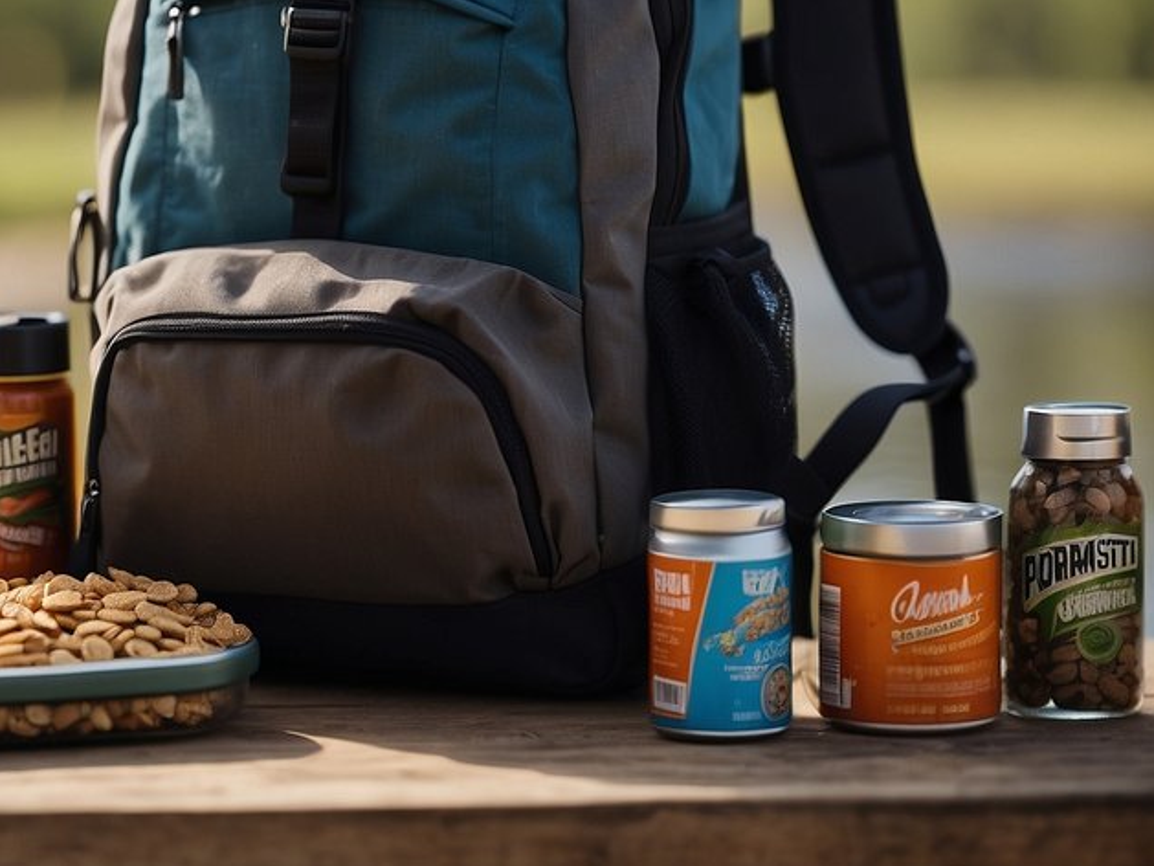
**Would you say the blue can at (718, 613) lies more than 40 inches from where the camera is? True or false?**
True

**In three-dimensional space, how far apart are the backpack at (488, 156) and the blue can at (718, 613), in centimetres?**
It comes to 21.4 centimetres.

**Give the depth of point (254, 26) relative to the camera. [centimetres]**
I'd say 133.1 centimetres.

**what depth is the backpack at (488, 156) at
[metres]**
About 1.286 metres.

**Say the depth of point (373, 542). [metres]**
The camera is 1.272 metres from point (373, 542).

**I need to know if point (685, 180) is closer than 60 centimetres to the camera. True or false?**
False

